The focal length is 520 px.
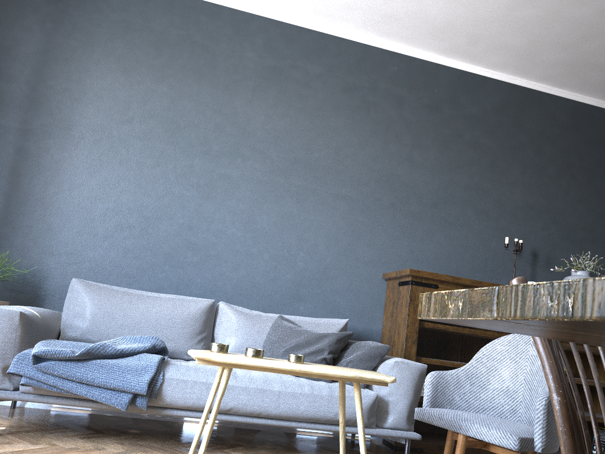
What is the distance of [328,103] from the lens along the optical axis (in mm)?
3969

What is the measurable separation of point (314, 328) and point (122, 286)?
4.20 feet

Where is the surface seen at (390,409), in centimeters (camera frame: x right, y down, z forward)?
(47, 94, 282)

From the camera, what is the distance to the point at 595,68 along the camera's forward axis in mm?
4111

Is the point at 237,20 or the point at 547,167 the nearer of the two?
the point at 237,20

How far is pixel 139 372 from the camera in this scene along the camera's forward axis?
248cm

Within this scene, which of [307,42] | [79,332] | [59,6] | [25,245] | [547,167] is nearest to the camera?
[79,332]

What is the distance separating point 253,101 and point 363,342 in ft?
6.25

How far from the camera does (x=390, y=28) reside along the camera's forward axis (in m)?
3.96

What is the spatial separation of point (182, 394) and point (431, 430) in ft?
6.69

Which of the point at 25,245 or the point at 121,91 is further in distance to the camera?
the point at 121,91

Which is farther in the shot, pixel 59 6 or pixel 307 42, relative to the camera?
pixel 307 42

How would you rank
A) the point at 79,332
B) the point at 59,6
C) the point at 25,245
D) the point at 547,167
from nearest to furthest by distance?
the point at 79,332
the point at 25,245
the point at 59,6
the point at 547,167

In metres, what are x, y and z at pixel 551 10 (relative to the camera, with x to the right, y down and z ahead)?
(1.67, -1.51, 3.52)

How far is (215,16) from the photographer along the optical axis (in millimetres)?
3853

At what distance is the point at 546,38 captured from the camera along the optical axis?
3.82 meters

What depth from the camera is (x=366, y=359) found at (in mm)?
2950

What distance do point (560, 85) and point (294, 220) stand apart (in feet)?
8.56

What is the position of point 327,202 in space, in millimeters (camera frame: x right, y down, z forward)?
(180, -242, 3847)

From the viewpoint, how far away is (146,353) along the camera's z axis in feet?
8.81

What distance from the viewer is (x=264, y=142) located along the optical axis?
12.5ft

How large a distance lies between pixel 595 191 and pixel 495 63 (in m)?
1.39

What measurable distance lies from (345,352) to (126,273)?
1.52 m
